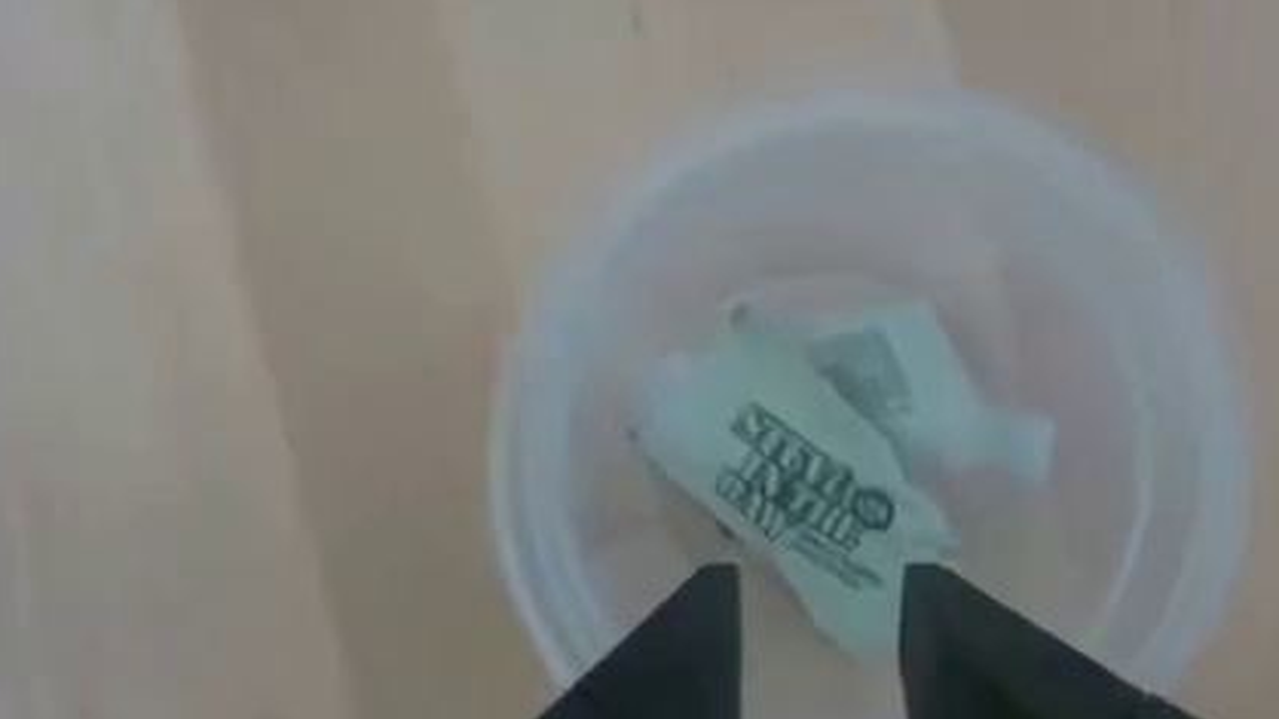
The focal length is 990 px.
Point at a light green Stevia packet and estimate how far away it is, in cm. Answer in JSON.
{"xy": [754, 432], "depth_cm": 17.7}
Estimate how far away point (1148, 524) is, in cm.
15.0
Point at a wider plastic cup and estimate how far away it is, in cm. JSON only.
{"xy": [842, 230], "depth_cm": 18.9}
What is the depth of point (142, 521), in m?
0.183
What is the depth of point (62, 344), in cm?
18.2
